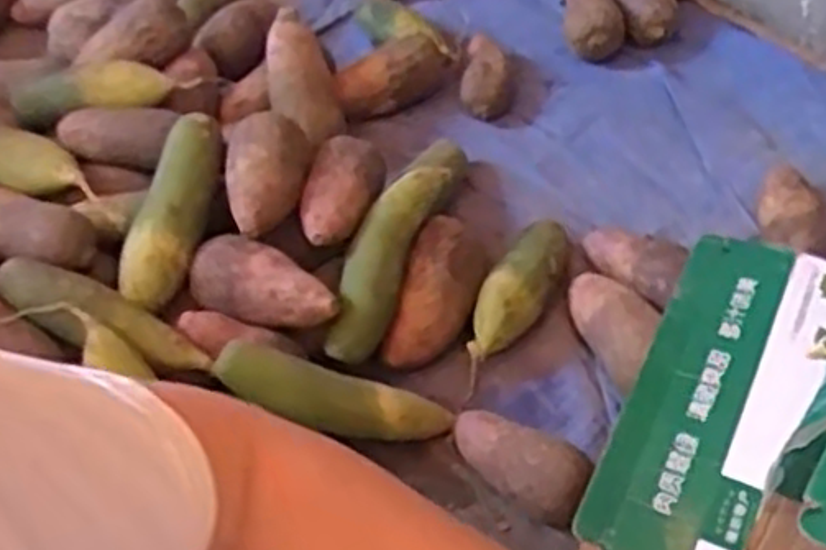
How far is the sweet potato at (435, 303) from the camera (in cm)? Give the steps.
Opposite edges: (460, 219), (402, 372)
Actual size: about 16.2 cm
Size in pixels = sqrt((460 - 402)^2 + (372 - 219)^2) = 164 px
Focal length: about 1020 px
Depth = focal length * actual size / size in pixels = 1020 * 16.2 / 164 = 100.8 cm
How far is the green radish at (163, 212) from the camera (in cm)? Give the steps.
Opposite edges: (211, 117), (137, 305)
Actual size: about 19.0 cm
Size in pixels = sqrt((211 - 137)^2 + (305 - 117)^2) = 202 px
Depth = focal length * actual size / size in pixels = 1020 * 19.0 / 202 = 95.9 cm
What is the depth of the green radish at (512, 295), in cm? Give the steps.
Opposite edges: (572, 245), (470, 386)
Actual size: about 17.6 cm
Size in pixels = sqrt((572 - 470)^2 + (386 - 245)^2) = 174 px
Depth = focal length * actual size / size in pixels = 1020 * 17.6 / 174 = 103.2 cm
